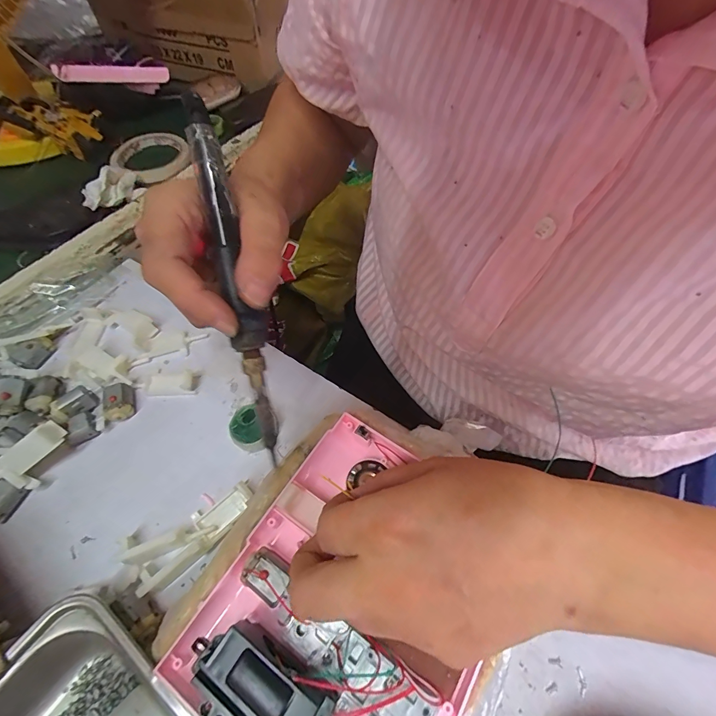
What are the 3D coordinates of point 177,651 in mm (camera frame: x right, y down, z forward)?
(-90, 146, 184)

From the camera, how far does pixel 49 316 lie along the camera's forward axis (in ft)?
1.080

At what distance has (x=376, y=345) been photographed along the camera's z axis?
0.377 m

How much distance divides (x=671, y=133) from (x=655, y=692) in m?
0.287

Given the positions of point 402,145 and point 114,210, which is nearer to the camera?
point 402,145

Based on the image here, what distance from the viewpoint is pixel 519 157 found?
0.187 metres

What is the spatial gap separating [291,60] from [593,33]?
218 mm

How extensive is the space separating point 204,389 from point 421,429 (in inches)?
7.04

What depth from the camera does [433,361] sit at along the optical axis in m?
0.302

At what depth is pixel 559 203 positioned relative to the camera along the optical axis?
7.25 inches

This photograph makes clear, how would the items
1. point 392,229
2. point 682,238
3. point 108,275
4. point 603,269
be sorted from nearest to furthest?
1. point 682,238
2. point 603,269
3. point 392,229
4. point 108,275

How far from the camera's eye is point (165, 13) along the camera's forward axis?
50.6cm

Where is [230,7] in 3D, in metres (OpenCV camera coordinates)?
(-0.203, -0.554, 0.581)

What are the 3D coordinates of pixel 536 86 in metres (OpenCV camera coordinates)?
(0.080, -0.122, 0.166)

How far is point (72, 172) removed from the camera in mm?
465

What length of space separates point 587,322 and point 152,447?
0.988ft

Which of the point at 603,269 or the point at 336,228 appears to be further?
the point at 336,228

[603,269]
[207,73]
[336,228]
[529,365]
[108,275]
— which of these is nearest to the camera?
[603,269]

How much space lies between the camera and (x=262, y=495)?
220 millimetres

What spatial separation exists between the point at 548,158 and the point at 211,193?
169mm

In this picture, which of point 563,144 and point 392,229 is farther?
point 392,229

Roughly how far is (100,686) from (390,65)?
367 mm

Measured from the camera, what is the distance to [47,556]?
0.241 meters
